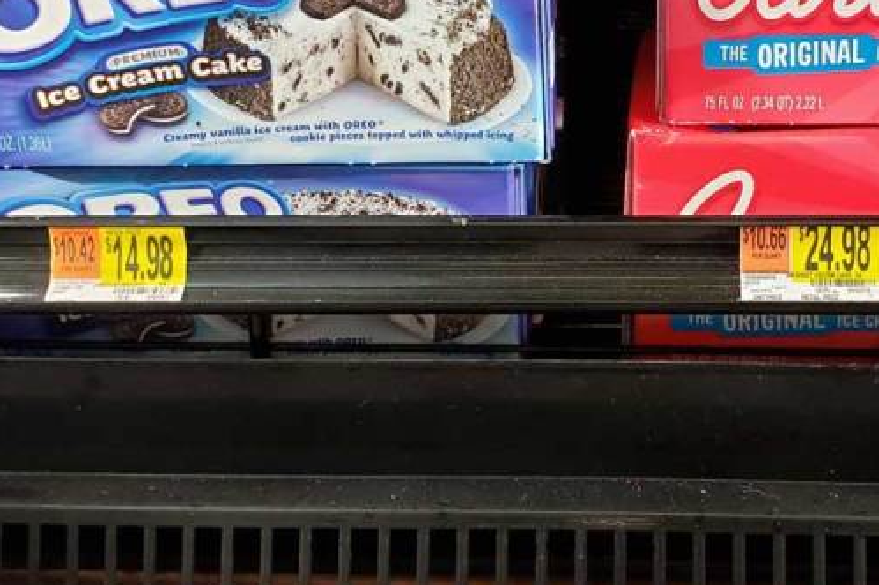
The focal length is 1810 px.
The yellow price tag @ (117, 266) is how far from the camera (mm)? 674 mm.
